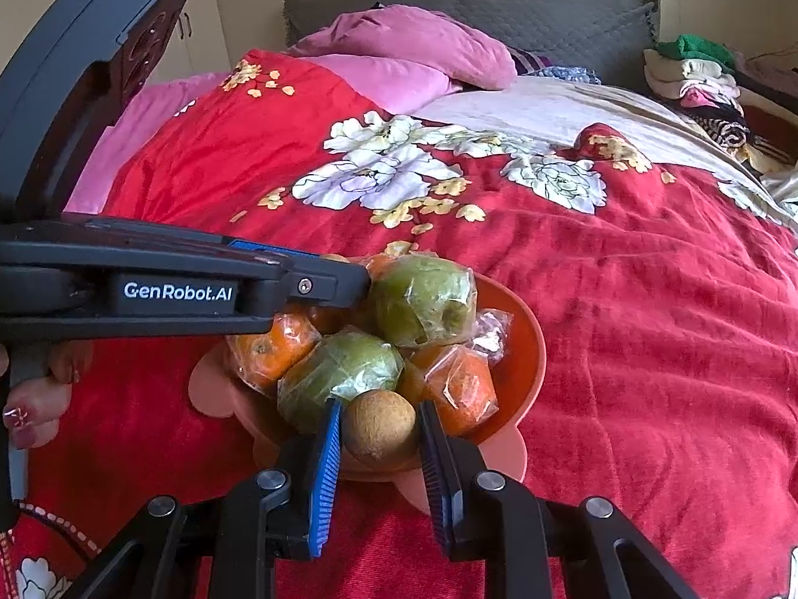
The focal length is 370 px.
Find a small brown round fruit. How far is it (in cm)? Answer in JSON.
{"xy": [378, 426], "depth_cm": 10.6}
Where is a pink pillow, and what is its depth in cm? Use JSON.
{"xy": [398, 86], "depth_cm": 58.0}
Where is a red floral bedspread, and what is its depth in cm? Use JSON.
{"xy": [639, 252], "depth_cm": 19.2}
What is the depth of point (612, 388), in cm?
13.7
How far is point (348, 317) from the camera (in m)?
0.167
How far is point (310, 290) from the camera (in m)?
0.128
